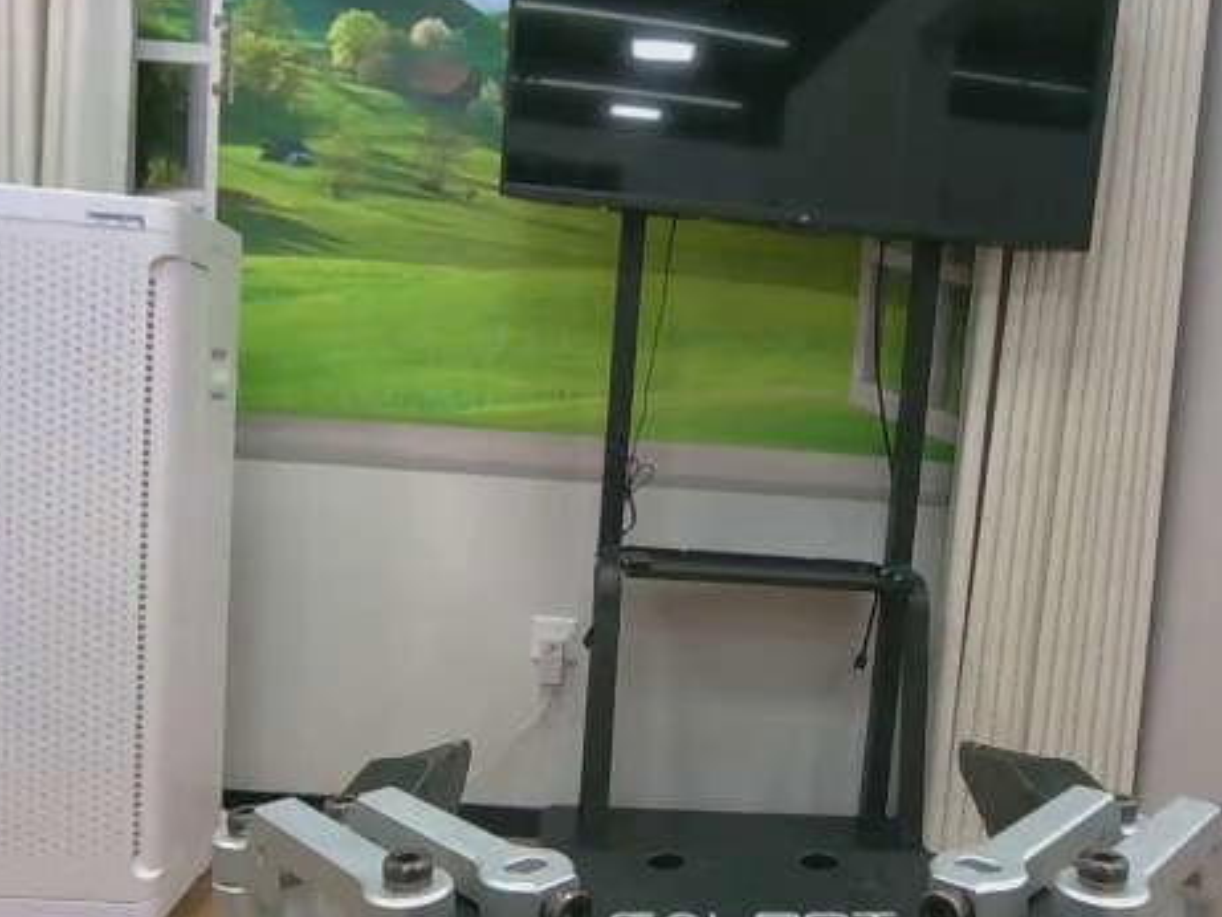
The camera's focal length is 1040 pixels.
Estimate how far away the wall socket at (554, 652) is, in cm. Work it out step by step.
Real size ≈ 13.3 cm
Edge pixels: (554, 616), (554, 687)
Size in the image = 687 − 616 = 71 px
Distance = focal length × real size ÷ size in the image = 1040 × 13.3 ÷ 71 = 194.8 cm
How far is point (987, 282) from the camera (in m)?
1.812
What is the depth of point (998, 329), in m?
1.817
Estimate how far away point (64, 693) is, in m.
1.396
